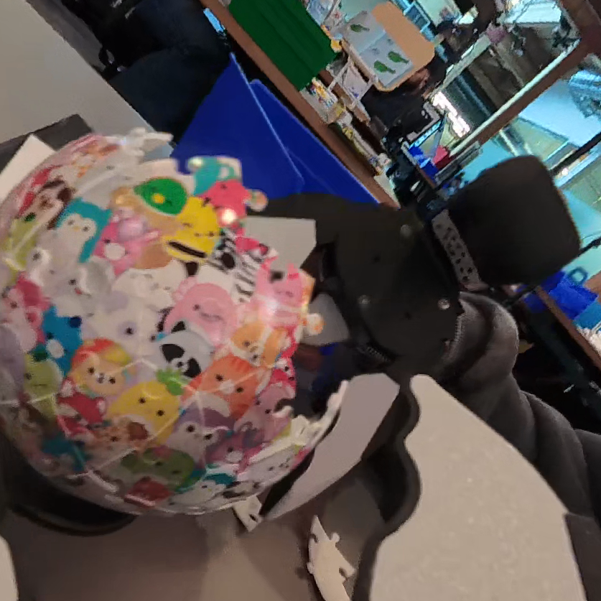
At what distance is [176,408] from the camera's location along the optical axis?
0.14 metres

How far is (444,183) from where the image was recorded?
548.7cm

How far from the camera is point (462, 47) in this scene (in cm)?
494.1

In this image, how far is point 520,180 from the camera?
0.23 m

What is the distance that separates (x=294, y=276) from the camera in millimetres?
166

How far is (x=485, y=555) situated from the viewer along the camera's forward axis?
0.08 metres

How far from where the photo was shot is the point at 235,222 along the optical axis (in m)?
0.16
